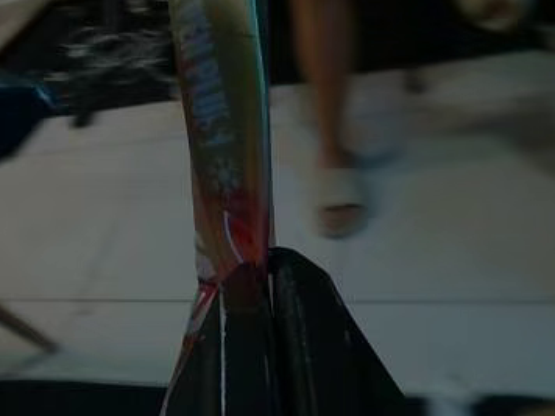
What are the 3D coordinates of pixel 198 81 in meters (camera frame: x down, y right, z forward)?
(-0.025, -0.016, 0.122)

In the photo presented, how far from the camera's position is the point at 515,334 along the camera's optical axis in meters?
0.929

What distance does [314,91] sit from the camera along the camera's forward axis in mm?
1139

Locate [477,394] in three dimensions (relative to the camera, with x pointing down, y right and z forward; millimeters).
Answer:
(251, 267, 885)

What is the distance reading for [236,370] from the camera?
0.074 m

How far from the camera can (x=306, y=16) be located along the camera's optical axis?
1.069 m

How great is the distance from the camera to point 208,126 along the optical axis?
12.0 cm

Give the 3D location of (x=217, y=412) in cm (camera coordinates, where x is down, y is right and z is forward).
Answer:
(2.2, -0.7, 6.9)

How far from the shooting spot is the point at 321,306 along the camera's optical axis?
87 millimetres

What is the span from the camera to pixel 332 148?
1.192 m

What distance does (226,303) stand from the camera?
0.085m

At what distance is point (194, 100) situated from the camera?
0.407 feet
